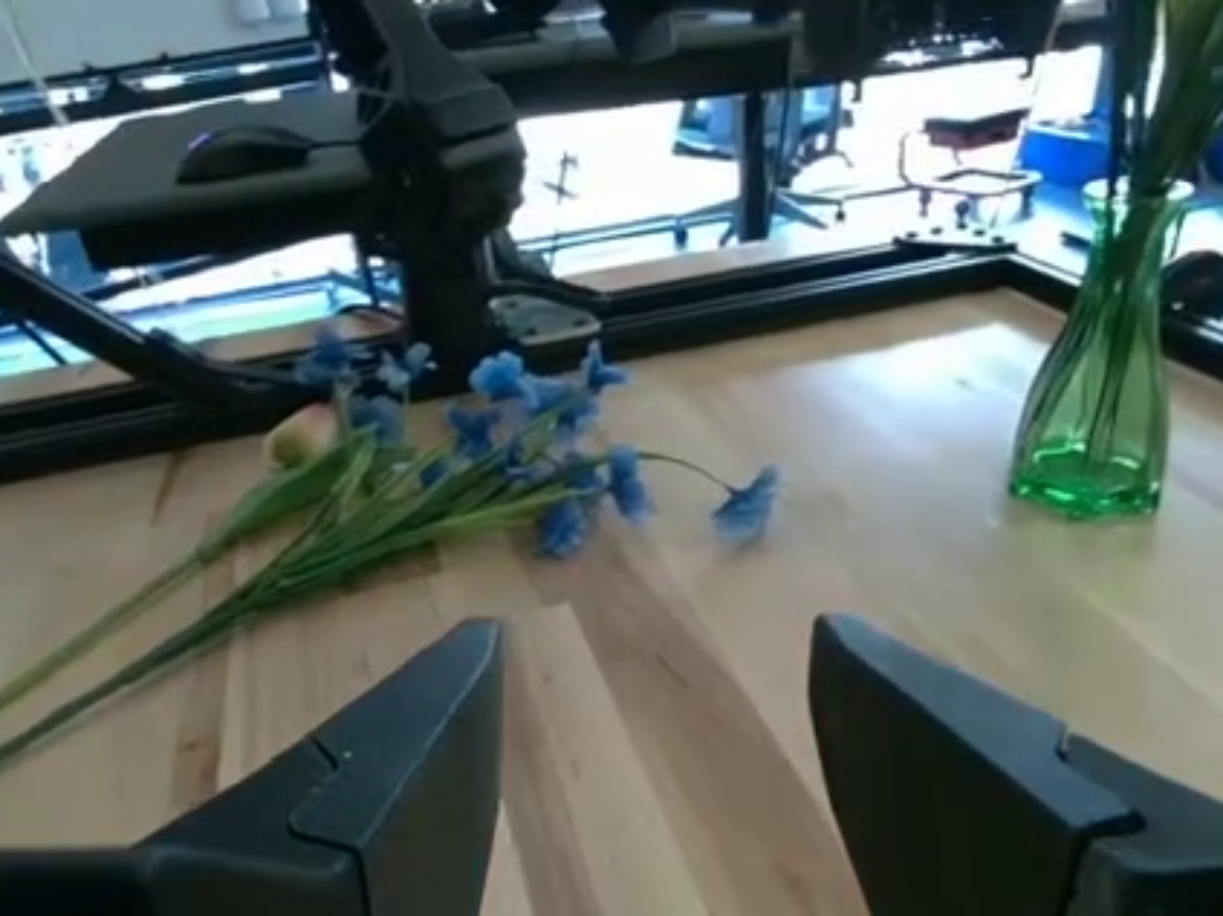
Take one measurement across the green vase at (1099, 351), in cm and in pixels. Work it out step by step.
True size ≈ 12.6 cm
Edges: (1083, 514), (1115, 198)
Apparent size = √((1115 - 1083)² + (514 - 198)²) = 318 px
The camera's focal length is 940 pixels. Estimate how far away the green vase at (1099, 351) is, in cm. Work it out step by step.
Depth = focal length · true size / apparent size = 940 · 12.6 / 318 = 37.2 cm
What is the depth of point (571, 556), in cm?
39.6
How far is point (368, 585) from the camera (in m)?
0.39
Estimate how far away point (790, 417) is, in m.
0.49
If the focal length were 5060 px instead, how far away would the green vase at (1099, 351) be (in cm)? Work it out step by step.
Depth = focal length · true size / apparent size = 5060 · 12.6 / 318 = 200.5 cm
